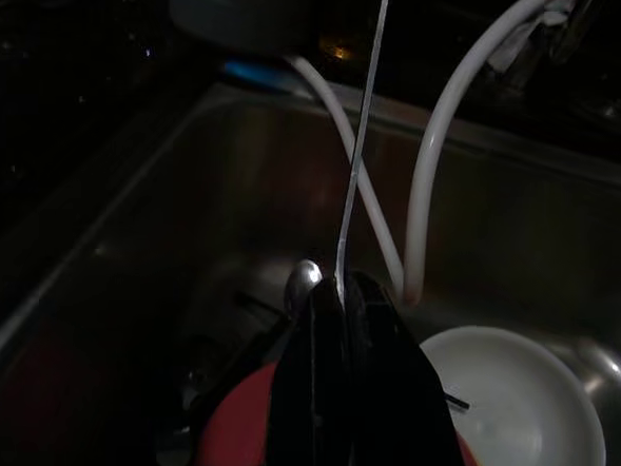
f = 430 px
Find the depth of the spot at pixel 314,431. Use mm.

64

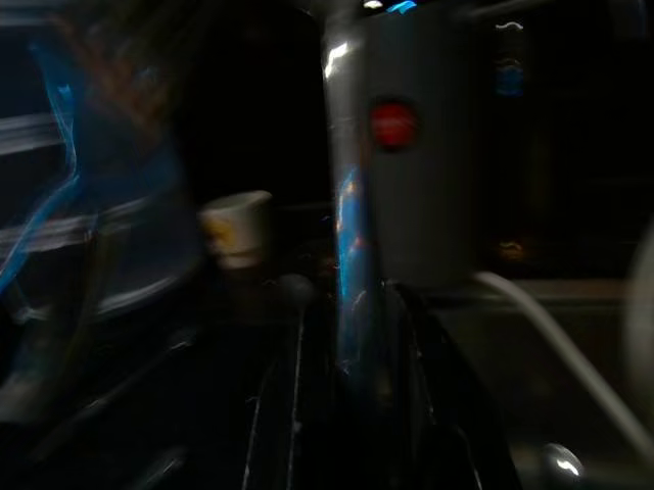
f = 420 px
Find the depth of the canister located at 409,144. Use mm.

346

